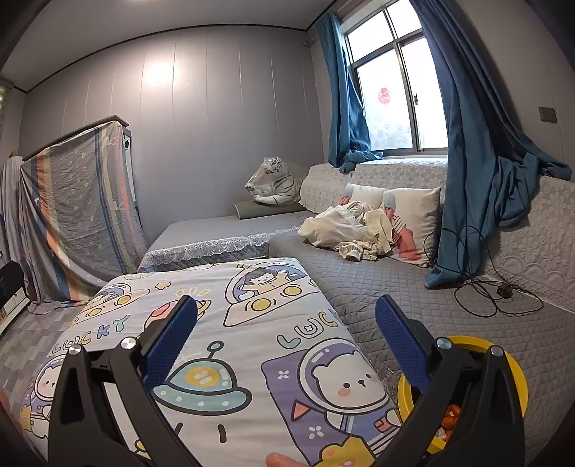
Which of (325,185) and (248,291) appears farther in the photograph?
(325,185)

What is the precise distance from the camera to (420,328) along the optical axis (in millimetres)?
78

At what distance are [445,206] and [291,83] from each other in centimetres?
239.6

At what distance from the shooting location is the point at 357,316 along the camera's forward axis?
660mm

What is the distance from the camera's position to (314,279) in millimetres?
910

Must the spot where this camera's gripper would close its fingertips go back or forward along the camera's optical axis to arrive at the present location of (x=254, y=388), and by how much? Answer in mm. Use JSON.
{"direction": "forward", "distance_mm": 134}

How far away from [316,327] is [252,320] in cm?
13.5

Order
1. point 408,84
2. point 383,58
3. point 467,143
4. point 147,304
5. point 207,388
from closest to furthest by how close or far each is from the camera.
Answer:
point 207,388
point 147,304
point 467,143
point 408,84
point 383,58

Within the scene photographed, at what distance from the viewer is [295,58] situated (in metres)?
2.226

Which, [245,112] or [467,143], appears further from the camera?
[245,112]

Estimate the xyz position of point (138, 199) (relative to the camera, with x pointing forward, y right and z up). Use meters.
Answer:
(2.026, -1.652, 0.383)

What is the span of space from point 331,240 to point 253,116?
74.27 inches

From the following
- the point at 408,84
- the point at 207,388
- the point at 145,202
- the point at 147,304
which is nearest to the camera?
the point at 207,388

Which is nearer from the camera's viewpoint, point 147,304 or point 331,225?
point 147,304

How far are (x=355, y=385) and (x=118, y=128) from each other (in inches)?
91.74

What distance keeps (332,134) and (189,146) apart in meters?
1.506

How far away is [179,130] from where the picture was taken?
2.027 metres

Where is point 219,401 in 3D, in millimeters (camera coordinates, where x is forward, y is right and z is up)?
(237, -96, -240)

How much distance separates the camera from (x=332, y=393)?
0.243 m

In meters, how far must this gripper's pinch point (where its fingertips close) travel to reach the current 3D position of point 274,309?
0.363

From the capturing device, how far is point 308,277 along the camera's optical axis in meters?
0.633

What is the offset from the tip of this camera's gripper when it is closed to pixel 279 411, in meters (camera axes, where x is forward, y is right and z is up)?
(0.091, -0.011, -0.197)

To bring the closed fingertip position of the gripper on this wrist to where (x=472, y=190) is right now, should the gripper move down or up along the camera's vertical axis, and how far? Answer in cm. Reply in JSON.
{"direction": "up", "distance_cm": 23.2}

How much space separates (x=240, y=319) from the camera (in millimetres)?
439

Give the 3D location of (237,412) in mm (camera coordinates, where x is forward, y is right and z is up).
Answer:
(218, -67, -241)

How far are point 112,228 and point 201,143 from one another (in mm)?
1288

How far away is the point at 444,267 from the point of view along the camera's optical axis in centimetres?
73.9
